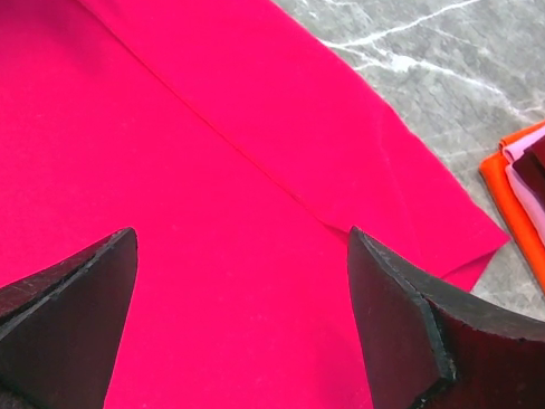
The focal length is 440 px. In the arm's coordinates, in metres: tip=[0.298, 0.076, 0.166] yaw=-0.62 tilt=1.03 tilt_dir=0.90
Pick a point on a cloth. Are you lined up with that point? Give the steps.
Cloth: pixel (94, 82)
Where the gripper would land if lowered vertically: (232, 247)
Gap right in the image ~ -0.099 m
Gap up in the image ~ 0.116 m
Image right, in the arm's axes = (cos(yaw), sin(yaw)) = (cos(-0.62), sin(-0.62)) = (0.814, -0.581)
Image up, in the arm's axes = (-sin(yaw), cos(yaw)) = (0.581, 0.814)
Move = gap right * image right + gap up * image up = -0.099 * (0.814, -0.581) + 0.116 * (0.581, 0.814) = (-0.013, 0.152) m
Target = tip + move = (0.298, 0.076) + (-0.013, 0.152) = (0.285, 0.228) m
Distance to move = sqrt((-0.013)**2 + 0.152**2) = 0.153 m
Lined up (within 0.02 m)? 0.153 >= 0.02, so no
